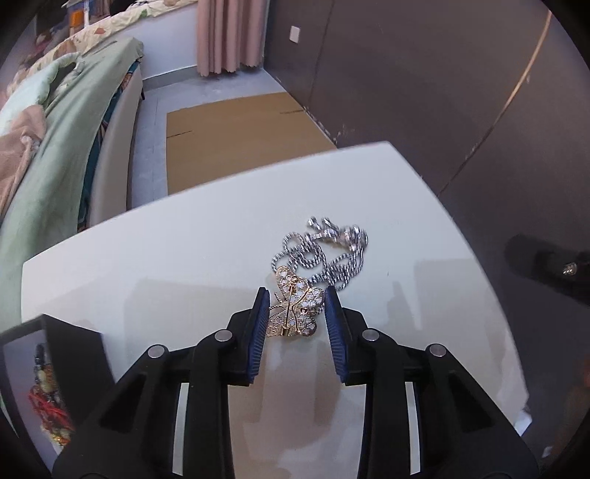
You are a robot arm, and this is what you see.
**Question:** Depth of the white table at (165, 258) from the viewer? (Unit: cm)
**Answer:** ~14.1 cm

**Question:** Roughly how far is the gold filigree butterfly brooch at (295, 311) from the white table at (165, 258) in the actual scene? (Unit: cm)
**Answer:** ~9.7 cm

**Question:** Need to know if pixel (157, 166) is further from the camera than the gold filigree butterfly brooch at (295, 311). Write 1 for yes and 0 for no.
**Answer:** 1

